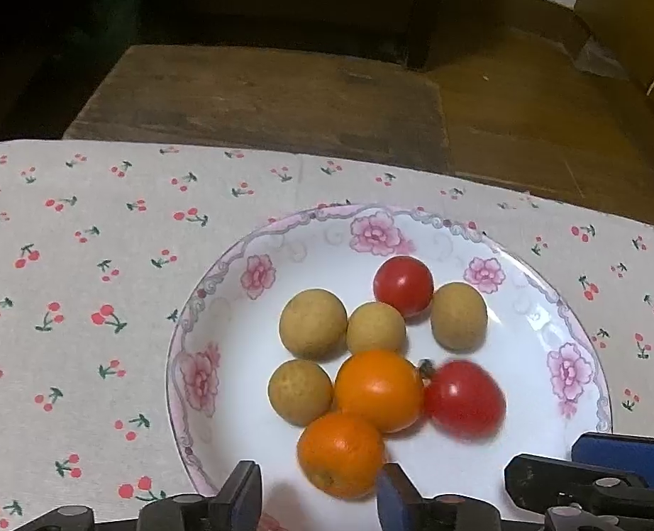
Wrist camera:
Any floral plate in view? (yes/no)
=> Yes.
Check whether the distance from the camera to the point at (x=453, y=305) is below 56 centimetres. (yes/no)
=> Yes.
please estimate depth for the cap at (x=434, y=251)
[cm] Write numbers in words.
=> No cap visible.
